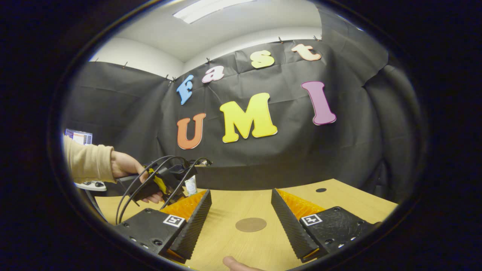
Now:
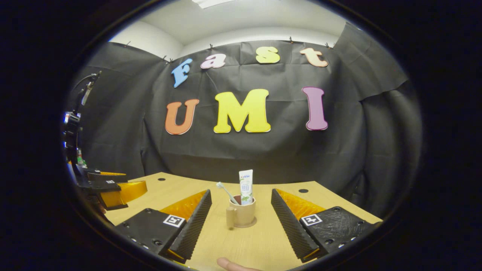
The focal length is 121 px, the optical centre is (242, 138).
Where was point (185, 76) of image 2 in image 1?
[189, 92]
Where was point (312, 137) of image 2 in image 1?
[322, 132]
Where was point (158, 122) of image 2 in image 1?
[170, 139]
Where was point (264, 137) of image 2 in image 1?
[273, 140]
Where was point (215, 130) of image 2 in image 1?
[224, 140]
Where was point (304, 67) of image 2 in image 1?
[299, 64]
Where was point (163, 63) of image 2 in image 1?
[167, 82]
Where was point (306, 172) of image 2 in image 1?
[323, 170]
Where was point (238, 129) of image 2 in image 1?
[245, 136]
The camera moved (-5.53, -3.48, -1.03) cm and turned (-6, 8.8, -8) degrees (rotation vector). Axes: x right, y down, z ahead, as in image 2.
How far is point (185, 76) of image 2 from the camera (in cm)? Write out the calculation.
Same point in image 1: (189, 92)
Lens distortion: too large to triangulate
Depth by eye ≈ 92.6 cm
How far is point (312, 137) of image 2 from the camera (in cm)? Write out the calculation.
Same point in image 1: (322, 132)
Lens distortion: too large to triangulate
Depth by eye ≈ 58.9 cm
